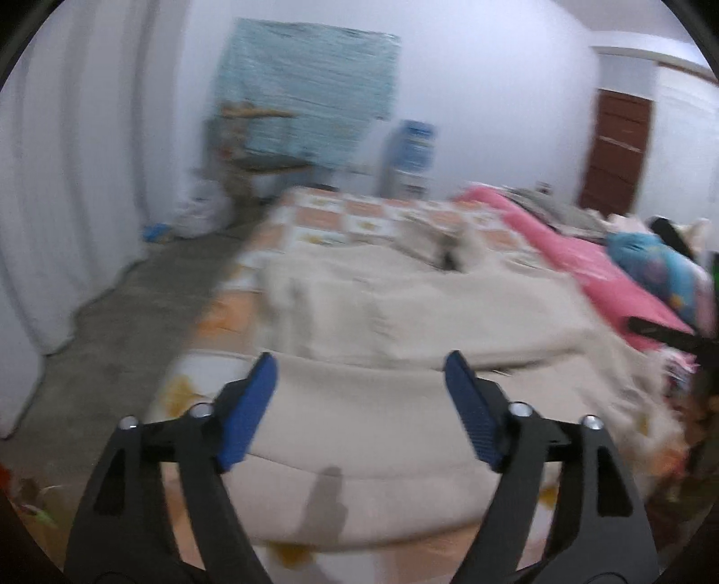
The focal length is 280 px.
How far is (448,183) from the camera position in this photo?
2.068 metres

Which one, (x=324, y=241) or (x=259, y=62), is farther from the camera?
(x=259, y=62)

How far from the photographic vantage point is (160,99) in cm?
96.4

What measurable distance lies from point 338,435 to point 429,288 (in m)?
0.210

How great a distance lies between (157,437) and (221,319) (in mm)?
221

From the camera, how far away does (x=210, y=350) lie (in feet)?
0.733

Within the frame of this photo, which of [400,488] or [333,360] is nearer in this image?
[400,488]

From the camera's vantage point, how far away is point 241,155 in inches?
63.67

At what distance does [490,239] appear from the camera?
57.2 centimetres

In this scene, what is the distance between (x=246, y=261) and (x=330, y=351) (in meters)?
0.208

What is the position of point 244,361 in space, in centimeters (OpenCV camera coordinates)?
(-10.2, 6.6, 22.0)

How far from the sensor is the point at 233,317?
10.38 inches

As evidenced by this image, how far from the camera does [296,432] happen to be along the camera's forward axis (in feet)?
0.570

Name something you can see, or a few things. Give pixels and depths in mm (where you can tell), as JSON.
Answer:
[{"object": "cream garment", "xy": [396, 314], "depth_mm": 270}, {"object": "bed", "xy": [324, 224], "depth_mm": 494}, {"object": "water dispenser", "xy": [411, 152]}, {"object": "blue cloth", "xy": [305, 90], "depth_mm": 1571}]

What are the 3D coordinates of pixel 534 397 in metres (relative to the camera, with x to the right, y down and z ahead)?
(0.169, 0.109, 0.215)

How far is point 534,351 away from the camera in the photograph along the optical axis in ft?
0.817

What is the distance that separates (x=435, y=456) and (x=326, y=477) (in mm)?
79
